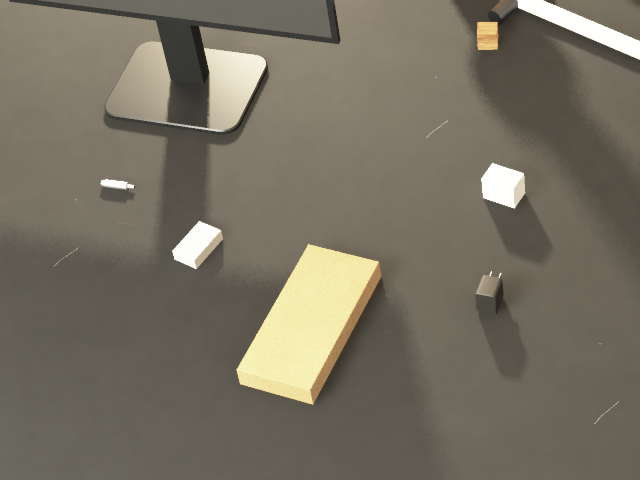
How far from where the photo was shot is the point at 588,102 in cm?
269.3

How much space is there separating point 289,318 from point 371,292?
0.407ft

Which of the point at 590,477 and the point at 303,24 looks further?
the point at 303,24

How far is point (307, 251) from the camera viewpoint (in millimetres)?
2522

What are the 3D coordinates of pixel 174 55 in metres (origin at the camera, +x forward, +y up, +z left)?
(2.781, 0.277, 0.219)

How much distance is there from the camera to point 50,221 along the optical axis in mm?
2666

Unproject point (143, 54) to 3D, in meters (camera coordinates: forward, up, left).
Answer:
(2.872, 0.288, 0.274)

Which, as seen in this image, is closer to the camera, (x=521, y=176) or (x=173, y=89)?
(x=521, y=176)

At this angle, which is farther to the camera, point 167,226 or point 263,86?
point 263,86

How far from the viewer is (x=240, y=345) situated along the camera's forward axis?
246.6 centimetres

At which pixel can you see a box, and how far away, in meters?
[309,324], 2.434 meters

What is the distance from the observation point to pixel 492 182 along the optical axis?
8.380 ft

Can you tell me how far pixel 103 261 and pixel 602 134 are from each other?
732mm

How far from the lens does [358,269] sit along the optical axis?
8.163 ft

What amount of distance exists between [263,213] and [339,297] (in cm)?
22.7

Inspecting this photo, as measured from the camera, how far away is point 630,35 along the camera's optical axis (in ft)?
9.113

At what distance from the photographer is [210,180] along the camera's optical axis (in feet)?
8.799

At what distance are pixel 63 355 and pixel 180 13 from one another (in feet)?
1.786
